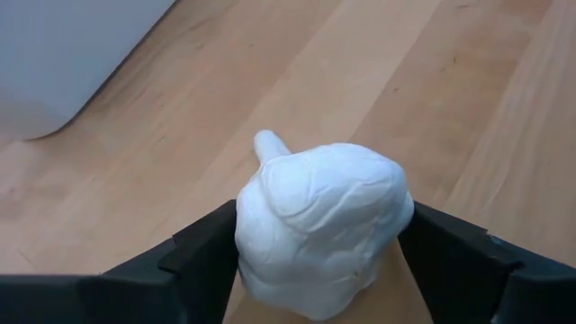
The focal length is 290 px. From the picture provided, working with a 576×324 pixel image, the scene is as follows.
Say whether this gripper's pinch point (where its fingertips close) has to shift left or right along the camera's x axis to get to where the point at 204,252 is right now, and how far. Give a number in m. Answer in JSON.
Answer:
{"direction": "left", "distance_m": 0.032}

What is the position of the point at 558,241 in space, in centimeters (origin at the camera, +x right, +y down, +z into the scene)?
(10.3, 3.0, 11.1)

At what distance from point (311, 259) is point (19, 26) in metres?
0.135

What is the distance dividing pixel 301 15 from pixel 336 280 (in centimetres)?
13.8

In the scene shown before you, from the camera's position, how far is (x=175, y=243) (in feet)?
0.230

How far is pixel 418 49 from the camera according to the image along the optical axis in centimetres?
14.7

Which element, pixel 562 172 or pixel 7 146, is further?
pixel 7 146

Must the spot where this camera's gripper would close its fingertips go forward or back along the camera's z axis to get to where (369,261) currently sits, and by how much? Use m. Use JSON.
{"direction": "back", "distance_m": 0.023}

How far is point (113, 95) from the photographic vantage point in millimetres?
150

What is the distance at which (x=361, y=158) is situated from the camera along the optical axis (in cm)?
8.4

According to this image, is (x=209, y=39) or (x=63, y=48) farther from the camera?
(x=209, y=39)

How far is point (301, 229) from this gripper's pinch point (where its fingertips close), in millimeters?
32

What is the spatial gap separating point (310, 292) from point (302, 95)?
0.295 feet

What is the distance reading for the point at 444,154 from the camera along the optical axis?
12.7 cm

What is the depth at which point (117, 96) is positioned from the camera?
150 millimetres

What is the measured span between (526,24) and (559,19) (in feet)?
0.053

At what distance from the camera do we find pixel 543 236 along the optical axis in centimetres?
11.2

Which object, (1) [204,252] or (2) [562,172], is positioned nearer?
(1) [204,252]

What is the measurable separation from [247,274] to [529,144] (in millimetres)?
130

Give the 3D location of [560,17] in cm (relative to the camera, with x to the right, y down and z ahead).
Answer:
(13.7, -7.5, 14.8)

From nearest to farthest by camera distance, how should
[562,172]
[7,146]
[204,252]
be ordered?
1. [204,252]
2. [562,172]
3. [7,146]

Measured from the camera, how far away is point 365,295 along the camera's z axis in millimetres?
110

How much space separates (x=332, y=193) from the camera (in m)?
0.077

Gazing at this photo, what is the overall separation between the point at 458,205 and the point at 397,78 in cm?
6.5

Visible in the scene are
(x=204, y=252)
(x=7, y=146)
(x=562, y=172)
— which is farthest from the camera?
(x=7, y=146)

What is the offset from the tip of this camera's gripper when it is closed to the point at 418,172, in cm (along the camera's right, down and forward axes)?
(4.5, -1.6, 1.5)

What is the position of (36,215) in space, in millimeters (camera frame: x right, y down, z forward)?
(-115, 23, 130)
